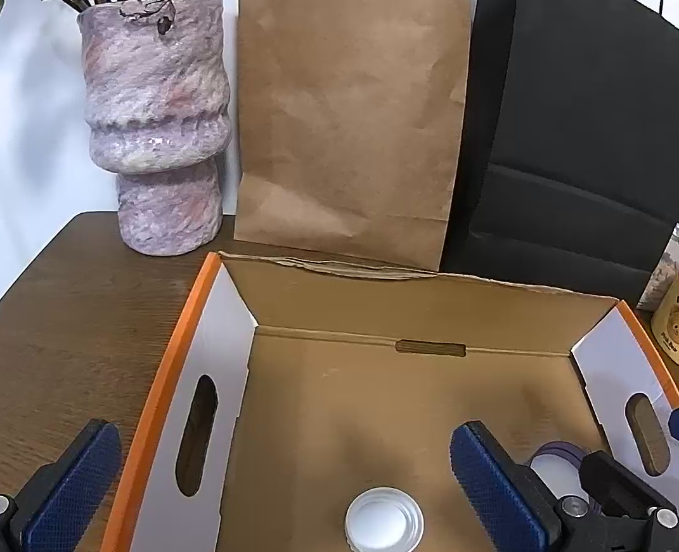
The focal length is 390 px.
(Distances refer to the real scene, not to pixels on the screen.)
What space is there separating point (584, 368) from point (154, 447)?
323 millimetres

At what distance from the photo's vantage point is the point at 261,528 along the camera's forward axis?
0.553 ft

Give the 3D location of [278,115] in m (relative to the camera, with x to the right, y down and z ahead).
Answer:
(-0.050, -0.144, 0.326)

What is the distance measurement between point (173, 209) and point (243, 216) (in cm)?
7.4

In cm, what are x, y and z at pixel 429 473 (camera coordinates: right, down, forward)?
(5.7, 11.6, 20.9)

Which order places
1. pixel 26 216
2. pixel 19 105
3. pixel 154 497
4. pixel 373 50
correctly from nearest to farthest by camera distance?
pixel 154 497 → pixel 373 50 → pixel 19 105 → pixel 26 216

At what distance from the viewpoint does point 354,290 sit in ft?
0.861

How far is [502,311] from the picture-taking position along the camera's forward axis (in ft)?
0.900

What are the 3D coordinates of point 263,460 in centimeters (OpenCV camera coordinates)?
(-4.1, 10.5, 20.1)

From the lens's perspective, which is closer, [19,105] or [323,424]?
[323,424]

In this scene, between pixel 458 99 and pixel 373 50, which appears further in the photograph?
pixel 458 99

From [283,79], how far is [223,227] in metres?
0.169

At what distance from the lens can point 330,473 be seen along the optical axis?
202mm

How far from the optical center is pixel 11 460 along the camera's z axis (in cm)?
16.0

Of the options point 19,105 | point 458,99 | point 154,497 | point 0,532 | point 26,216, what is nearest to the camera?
point 0,532

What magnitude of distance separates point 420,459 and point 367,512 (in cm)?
5.9

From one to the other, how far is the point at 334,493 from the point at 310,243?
0.234 m

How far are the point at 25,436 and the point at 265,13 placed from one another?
37.9 centimetres

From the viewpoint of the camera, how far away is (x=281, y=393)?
0.794 feet

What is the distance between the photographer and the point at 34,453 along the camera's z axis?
0.558 ft

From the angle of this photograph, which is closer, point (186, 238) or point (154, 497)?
point (154, 497)

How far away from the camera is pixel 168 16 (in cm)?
21.4

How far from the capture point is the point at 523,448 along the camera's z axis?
229 mm
